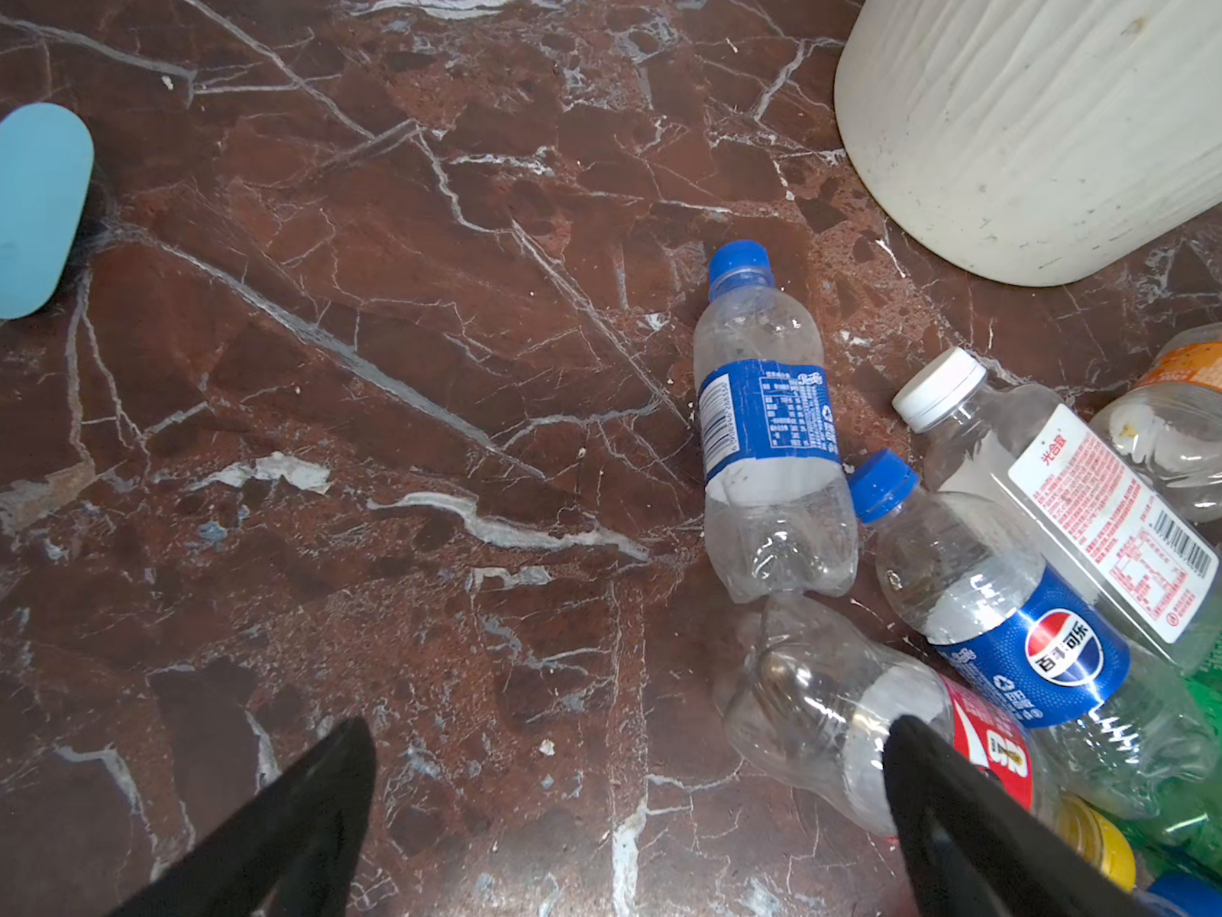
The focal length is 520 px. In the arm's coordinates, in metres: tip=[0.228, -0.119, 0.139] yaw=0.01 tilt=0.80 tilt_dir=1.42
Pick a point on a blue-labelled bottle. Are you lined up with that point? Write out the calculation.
Blue-labelled bottle: pixel (777, 498)
Going straight down, the gripper lands at: (572, 689)
Gap right in the image ≈ 0.071 m
Gap up in the image ≈ 0.065 m
Image right, in the arm's axes = (cos(yaw), sin(yaw)) = (cos(0.01), sin(0.01)) = (1.000, 0.010)
Image up, in the arm's axes = (-sin(yaw), cos(yaw)) = (-0.010, 1.000)
Move = gap right × image right + gap up × image up = 0.071 × (1.000, 0.010) + 0.065 × (-0.010, 1.000) = (0.070, 0.066) m
New position = tip + move = (0.228, -0.119) + (0.070, 0.066) = (0.298, -0.053) m
Distance to move = √(0.070² + 0.066²) = 0.096 m
Lined up (within 0.02 m)? 0.096 ≥ 0.02, so no
